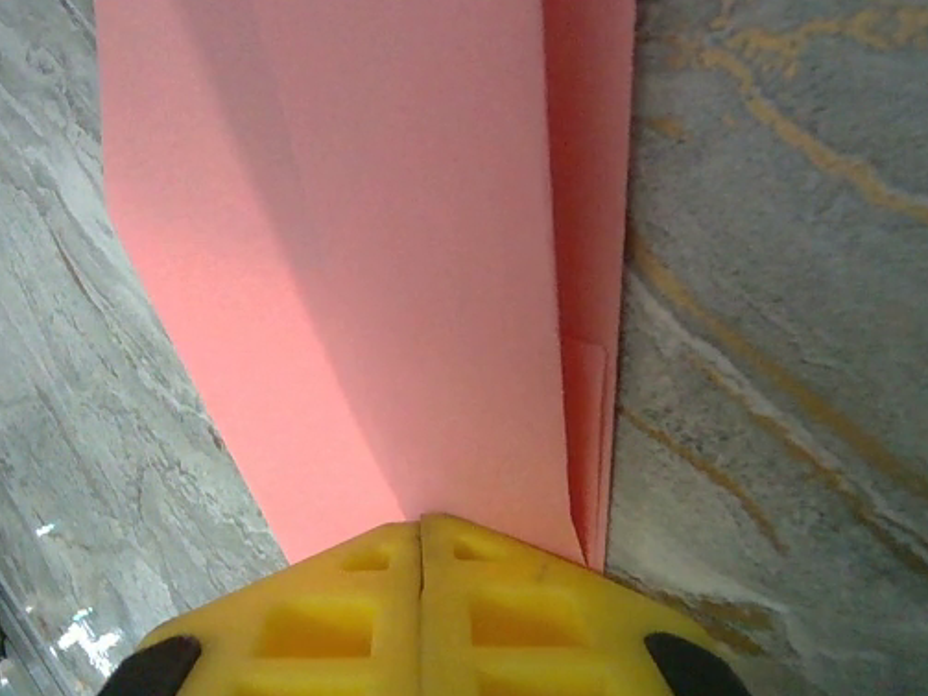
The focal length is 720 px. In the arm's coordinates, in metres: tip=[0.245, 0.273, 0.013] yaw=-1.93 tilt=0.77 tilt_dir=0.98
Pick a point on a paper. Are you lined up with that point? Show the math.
Paper: pixel (356, 211)
Going straight down, the gripper lands at: (435, 548)
Gap right in the picture ≈ -0.010 m
Gap up in the picture ≈ 0.044 m
Picture right, in the arm's axes = (cos(yaw), sin(yaw)) = (cos(-1.93), sin(-1.93)) = (-0.352, -0.936)
Picture up, in the arm's axes = (-sin(yaw), cos(yaw)) = (0.936, -0.352)
Move = gap right × picture right + gap up × picture up = -0.010 × (-0.352, -0.936) + 0.044 × (0.936, -0.352) = (0.045, -0.006) m
Target = tip + move = (0.245, 0.273) + (0.045, -0.006) = (0.290, 0.267) m
Distance to move = √(0.045² + (-0.006)²) = 0.045 m
Lined up (within 0.02 m)? 0.045 ≥ 0.02, so no
